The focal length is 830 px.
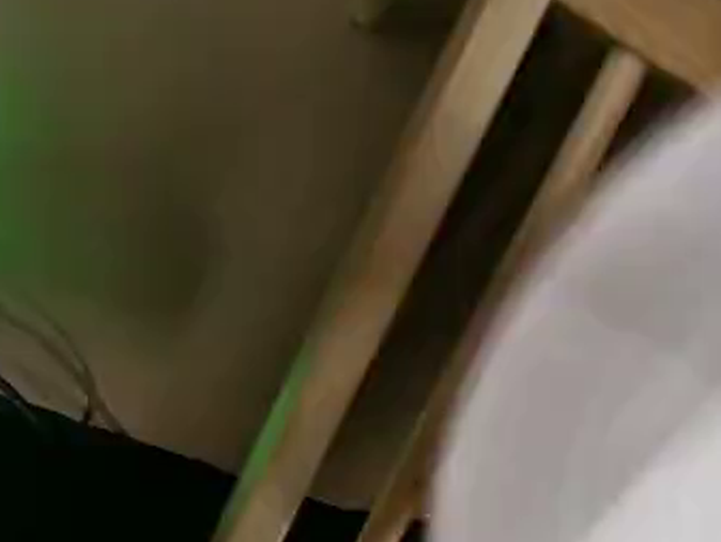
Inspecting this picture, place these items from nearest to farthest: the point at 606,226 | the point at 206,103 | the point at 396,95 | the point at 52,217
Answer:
the point at 606,226
the point at 396,95
the point at 206,103
the point at 52,217

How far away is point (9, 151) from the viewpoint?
455 millimetres

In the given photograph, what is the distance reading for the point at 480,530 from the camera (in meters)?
0.166

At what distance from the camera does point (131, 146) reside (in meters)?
0.433

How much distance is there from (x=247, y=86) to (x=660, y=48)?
0.839 ft

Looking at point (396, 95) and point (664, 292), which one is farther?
point (396, 95)

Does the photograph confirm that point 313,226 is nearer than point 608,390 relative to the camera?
No

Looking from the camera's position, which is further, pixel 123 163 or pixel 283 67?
pixel 123 163

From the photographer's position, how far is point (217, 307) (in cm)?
52.0

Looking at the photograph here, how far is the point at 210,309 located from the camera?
523mm

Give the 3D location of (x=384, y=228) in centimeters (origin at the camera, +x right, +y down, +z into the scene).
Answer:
(0.5, -0.8, 15.4)

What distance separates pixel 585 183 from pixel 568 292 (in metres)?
0.022

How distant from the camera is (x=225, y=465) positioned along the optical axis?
0.685m

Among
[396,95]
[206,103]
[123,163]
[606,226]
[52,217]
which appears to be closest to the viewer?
[606,226]

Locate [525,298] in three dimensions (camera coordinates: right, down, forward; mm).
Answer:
(32, 5, 160)

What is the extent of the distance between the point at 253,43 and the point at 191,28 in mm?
26

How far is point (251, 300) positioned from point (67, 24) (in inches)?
7.19

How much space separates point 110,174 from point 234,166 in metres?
0.070

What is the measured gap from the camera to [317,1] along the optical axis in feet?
1.137

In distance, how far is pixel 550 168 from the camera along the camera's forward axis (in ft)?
0.553

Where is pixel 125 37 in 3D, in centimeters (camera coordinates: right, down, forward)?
(-9.9, -9.9, 38.5)

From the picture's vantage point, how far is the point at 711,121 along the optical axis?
0.147m

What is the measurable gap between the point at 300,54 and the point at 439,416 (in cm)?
22.8
